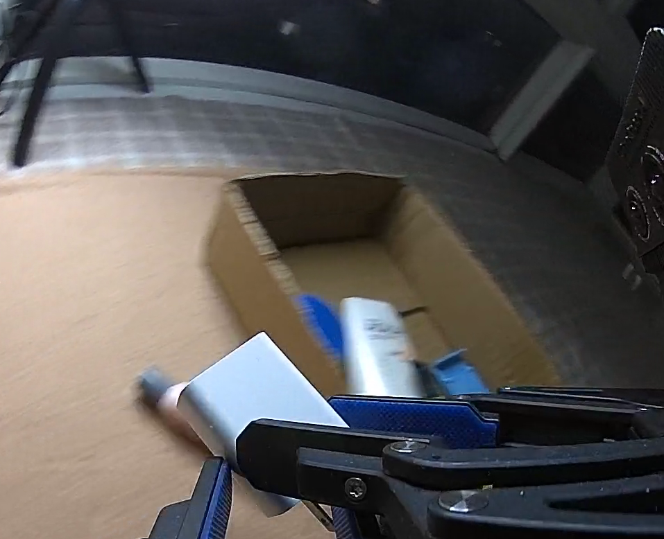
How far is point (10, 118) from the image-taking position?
0.971 feet

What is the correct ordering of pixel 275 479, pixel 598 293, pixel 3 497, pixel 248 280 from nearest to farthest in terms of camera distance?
pixel 275 479 < pixel 3 497 < pixel 248 280 < pixel 598 293

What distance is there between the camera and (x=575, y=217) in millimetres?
937

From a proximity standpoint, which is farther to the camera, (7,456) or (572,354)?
(572,354)

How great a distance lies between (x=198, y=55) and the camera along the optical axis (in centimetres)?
44.2

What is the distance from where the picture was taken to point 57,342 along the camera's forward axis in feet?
0.597

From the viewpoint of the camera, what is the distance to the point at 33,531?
0.119m

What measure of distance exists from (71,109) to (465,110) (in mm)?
667

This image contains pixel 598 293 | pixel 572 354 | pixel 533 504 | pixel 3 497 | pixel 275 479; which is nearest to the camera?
pixel 533 504

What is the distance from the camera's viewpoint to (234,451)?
0.343ft

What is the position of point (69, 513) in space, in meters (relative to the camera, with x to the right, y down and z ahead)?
(-0.109, 0.099, 0.132)

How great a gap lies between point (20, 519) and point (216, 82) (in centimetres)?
47.5

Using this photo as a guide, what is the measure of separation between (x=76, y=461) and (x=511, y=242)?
587 mm

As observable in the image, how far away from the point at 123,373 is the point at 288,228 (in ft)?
0.497

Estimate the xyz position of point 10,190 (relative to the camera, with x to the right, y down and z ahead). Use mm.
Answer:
(-220, -69, 237)

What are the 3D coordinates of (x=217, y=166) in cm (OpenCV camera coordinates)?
(-9.8, -9.4, 36.4)

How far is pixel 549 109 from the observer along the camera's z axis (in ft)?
2.539

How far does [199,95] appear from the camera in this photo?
449 millimetres

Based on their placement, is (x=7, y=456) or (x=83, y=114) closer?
(x=7, y=456)

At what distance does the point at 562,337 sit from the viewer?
1.614ft

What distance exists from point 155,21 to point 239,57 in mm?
119

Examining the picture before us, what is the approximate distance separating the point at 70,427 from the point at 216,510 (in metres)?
0.118

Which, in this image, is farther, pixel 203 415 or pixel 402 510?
pixel 203 415
